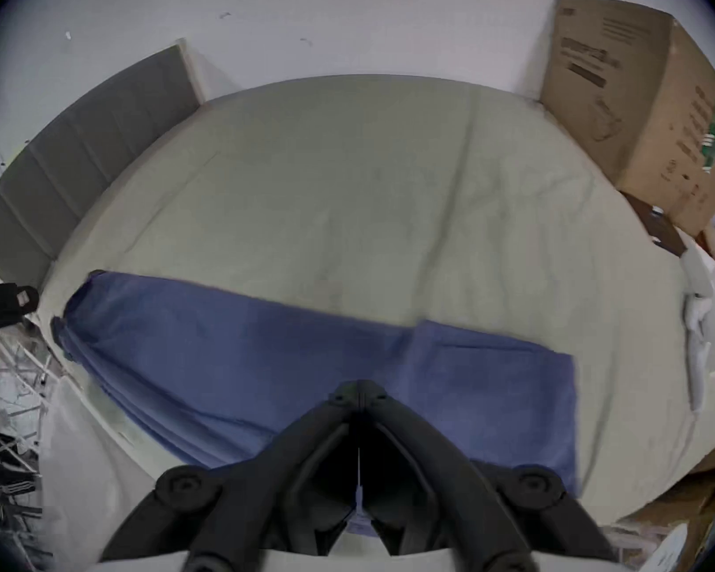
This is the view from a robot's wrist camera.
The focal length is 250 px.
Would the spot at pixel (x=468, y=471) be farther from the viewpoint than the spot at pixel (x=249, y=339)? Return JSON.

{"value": false}

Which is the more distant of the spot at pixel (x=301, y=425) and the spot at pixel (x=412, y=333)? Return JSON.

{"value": "spot at pixel (x=412, y=333)"}

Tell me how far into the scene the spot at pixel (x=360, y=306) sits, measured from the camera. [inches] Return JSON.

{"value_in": 9.2}

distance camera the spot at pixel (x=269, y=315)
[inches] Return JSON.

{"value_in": 9.3}

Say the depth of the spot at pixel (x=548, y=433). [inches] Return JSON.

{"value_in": 6.1}

